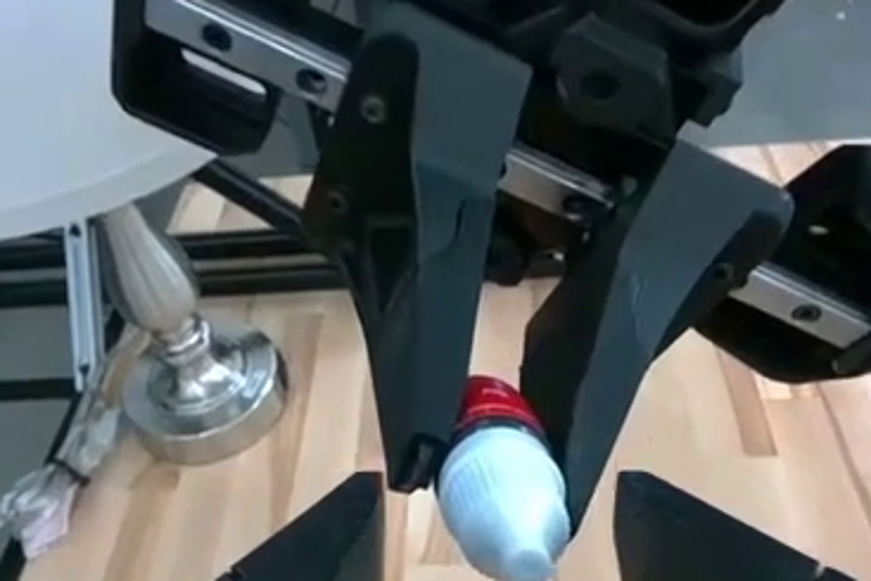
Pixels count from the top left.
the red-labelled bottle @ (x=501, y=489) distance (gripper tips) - 10 millimeters.
